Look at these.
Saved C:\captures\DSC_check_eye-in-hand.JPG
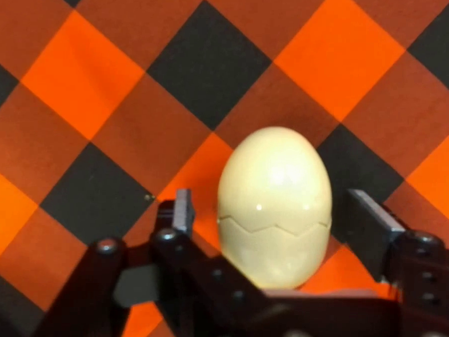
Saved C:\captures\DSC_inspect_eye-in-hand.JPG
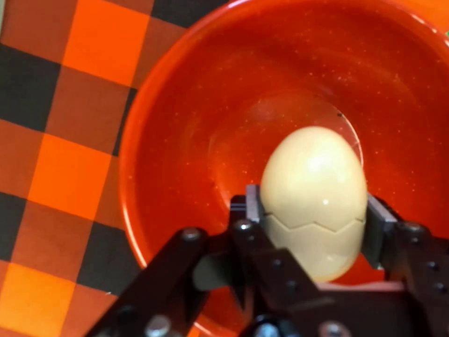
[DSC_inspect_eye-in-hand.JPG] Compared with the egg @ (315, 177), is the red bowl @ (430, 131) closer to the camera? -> no
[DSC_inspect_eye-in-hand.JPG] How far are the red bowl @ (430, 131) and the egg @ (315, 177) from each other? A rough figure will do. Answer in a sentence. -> The estimated distance from the egg @ (315, 177) to the red bowl @ (430, 131) is 73 mm.
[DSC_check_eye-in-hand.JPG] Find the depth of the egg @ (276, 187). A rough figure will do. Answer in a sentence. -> From where the picture was taken, the egg @ (276, 187) is about 127 mm away.
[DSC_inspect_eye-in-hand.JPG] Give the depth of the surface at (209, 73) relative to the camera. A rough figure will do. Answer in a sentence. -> From the lens, the surface at (209, 73) is about 160 mm away.
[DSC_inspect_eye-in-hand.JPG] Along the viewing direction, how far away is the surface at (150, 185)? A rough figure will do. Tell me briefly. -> The surface at (150, 185) is at a depth of 156 mm.
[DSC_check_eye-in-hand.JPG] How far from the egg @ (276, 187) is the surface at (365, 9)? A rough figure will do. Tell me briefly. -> The surface at (365, 9) and the egg @ (276, 187) are 88 mm apart.
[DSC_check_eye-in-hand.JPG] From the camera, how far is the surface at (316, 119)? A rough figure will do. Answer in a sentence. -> Relative to the camera, the surface at (316, 119) sits at a depth of 164 mm.
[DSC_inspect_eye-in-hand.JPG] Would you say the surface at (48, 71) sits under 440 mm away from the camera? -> yes
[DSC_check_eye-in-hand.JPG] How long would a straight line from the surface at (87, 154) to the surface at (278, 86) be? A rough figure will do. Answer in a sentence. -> A string stretched from the surface at (87, 154) to the surface at (278, 86) would measure 90 mm.
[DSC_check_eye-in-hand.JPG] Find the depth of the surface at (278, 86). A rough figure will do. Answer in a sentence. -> The distance between the camera and the surface at (278, 86) comes out to 161 mm.
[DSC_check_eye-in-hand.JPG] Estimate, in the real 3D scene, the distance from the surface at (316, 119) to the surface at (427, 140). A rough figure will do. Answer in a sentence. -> The distance from the surface at (316, 119) to the surface at (427, 140) is 49 mm.
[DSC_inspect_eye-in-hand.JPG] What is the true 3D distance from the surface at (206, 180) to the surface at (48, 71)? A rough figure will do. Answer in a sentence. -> distance from the surface at (206, 180) to the surface at (48, 71) is roughly 106 mm
